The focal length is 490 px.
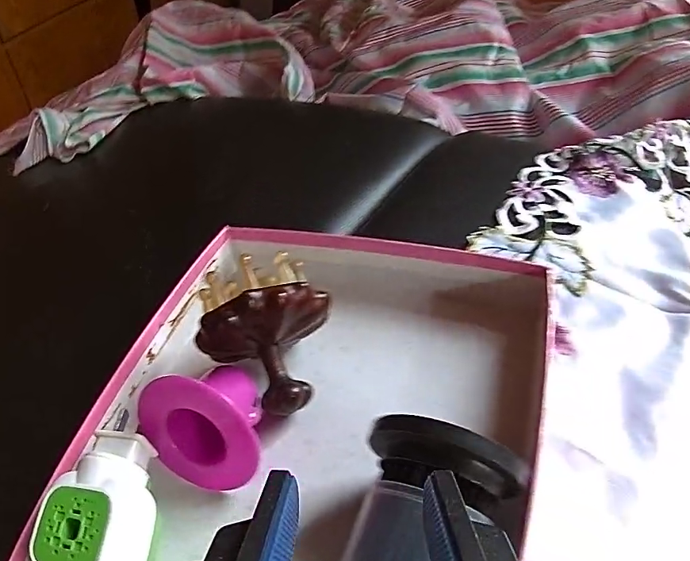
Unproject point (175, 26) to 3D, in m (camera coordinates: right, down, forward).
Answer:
(-0.268, -0.416, 0.676)

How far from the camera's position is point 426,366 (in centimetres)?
22.7

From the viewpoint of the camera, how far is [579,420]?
0.200 metres

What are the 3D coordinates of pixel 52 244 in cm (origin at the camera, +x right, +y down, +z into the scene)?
(-26.3, -4.1, 38.4)

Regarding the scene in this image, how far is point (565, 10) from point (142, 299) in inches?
24.84

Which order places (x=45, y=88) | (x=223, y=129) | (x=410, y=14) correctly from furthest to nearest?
1. (x=45, y=88)
2. (x=410, y=14)
3. (x=223, y=129)

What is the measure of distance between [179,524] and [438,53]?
56.8 cm

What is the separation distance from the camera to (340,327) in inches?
9.93

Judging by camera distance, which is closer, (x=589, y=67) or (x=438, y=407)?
(x=438, y=407)

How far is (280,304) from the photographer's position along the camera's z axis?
7.65 inches

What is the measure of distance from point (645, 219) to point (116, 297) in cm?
37.2

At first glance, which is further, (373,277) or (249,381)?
(373,277)

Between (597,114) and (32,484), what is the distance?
0.626 meters

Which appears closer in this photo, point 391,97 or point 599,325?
point 599,325

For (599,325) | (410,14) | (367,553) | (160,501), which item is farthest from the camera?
(410,14)

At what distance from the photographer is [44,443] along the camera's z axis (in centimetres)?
22.9

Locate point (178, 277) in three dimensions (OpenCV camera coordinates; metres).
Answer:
(-0.111, -0.004, 0.314)

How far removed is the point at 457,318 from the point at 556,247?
0.093 metres

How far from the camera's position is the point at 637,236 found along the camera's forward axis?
28.5 centimetres

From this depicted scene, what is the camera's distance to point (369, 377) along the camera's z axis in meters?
0.227

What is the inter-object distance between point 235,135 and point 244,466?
369 millimetres

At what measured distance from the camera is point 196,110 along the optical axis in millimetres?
544

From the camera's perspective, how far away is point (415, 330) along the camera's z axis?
9.59 inches
